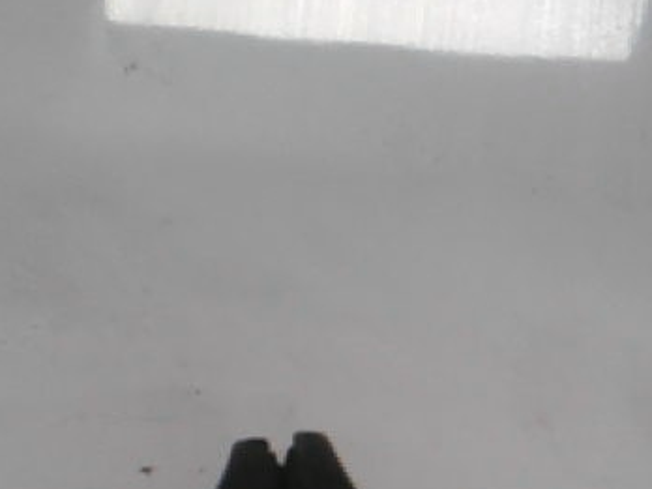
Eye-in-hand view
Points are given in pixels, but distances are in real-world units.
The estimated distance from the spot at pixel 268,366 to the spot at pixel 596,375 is 5.3 cm.
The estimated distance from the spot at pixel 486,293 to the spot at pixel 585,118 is 3.5 cm.
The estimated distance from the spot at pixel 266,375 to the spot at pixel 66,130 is 5.3 cm.
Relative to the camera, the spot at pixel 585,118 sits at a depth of 15.9 cm.
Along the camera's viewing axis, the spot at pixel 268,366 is 14.9 cm out.
